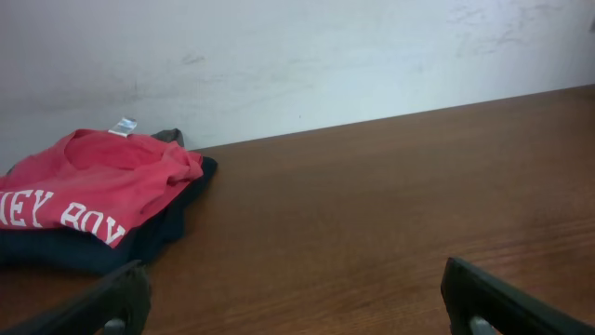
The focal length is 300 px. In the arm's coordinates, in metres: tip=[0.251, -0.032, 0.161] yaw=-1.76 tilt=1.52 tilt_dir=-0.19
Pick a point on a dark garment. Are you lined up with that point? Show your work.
Dark garment: at (67, 247)
Spot straight below the gripper: below the picture
Gap right in the picture ~ -0.250 m
Gap up in the picture ~ 0.163 m
Picture right, in the arm's axes = (cos(yaw), sin(yaw)) = (cos(-1.76), sin(-1.76)) = (-0.188, -0.982)
Picture up, in the arm's axes = (-sin(yaw), cos(yaw)) = (0.982, -0.188)
Move = gap right * picture right + gap up * picture up = -0.250 * (-0.188, -0.982) + 0.163 * (0.982, -0.188) = (0.207, 0.215) m
Goal = tip + move = (0.251, -0.032) + (0.207, 0.215) = (0.458, 0.183) m
Length of the move = sqrt(0.207**2 + 0.215**2) = 0.298 m
Lined up (within 0.02 m)? 0.298 >= 0.02, so no
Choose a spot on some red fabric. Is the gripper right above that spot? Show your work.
Red fabric: at (96, 184)
Spot straight below the gripper: below the picture
Gap right in the picture ~ -0.236 m
Gap up in the picture ~ 0.219 m
Picture right, in the arm's axes = (cos(yaw), sin(yaw)) = (cos(-1.76), sin(-1.76)) = (-0.188, -0.982)
Picture up, in the arm's axes = (-sin(yaw), cos(yaw)) = (0.982, -0.188)
Move = gap right * picture right + gap up * picture up = -0.236 * (-0.188, -0.982) + 0.219 * (0.982, -0.188) = (0.259, 0.191) m
Goal = tip + move = (0.251, -0.032) + (0.259, 0.191) = (0.510, 0.159) m
Length of the move = sqrt(0.259**2 + 0.191**2) = 0.322 m
Lined up (within 0.02 m)? 0.322 >= 0.02, so no
